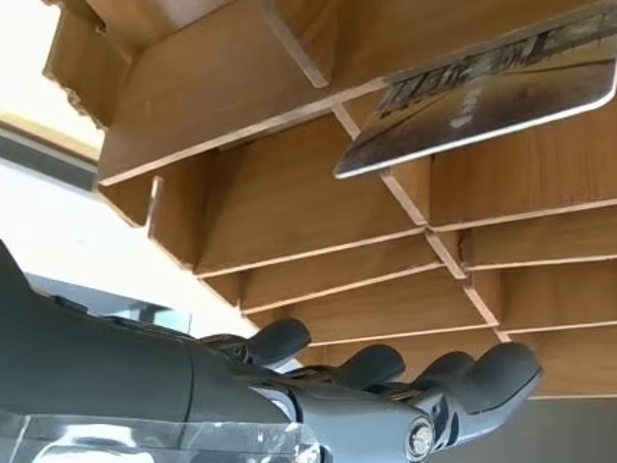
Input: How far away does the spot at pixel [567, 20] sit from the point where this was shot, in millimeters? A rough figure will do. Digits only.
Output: 119
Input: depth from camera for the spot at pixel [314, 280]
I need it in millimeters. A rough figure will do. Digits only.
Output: 233
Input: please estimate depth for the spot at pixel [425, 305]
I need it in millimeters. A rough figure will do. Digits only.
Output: 231
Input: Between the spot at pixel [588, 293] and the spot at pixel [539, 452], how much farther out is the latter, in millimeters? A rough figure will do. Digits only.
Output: 142
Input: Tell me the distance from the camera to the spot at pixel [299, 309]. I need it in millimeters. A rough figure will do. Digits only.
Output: 272
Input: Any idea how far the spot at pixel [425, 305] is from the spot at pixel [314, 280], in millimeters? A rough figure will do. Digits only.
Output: 42
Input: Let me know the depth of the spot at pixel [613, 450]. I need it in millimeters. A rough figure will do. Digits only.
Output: 312
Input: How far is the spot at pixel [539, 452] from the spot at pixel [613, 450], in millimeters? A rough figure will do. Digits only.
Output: 39
